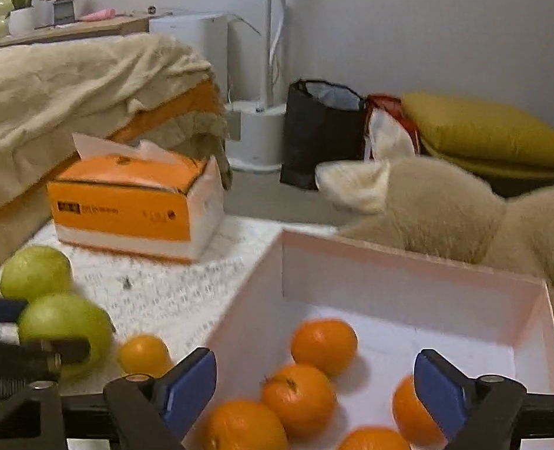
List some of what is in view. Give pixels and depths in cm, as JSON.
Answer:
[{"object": "mustard cushion", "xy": [484, 132], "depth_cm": 125.2}, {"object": "mandarins", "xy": [300, 396], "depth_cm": 22.7}, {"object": "tan plush toy", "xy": [513, 226], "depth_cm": 29.0}, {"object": "pear", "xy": [68, 326], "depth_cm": 24.7}, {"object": "pink box", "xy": [244, 309], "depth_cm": 26.8}]

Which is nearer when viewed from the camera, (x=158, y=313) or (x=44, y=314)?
(x=44, y=314)

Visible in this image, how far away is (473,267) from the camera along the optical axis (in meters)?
0.272

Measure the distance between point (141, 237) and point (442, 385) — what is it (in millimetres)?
319

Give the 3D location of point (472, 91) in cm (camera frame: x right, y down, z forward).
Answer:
(79.1, -56.0, 162.1)

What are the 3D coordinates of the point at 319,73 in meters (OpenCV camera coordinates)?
(0.169, -0.632, 1.744)

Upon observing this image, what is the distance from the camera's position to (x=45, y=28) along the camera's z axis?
65.11 inches

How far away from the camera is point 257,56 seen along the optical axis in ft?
5.754

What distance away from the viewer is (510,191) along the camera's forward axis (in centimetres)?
135.6

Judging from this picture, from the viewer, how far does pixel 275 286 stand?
0.321m

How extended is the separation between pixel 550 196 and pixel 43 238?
1.585ft

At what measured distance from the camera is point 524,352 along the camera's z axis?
0.861ft

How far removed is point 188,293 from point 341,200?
5.66 inches

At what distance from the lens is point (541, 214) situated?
28.1 cm

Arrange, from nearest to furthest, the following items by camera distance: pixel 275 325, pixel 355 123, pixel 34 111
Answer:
pixel 275 325 < pixel 34 111 < pixel 355 123

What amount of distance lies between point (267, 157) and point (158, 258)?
4.470 feet

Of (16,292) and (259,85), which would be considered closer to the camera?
(16,292)

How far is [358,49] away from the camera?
5.432ft
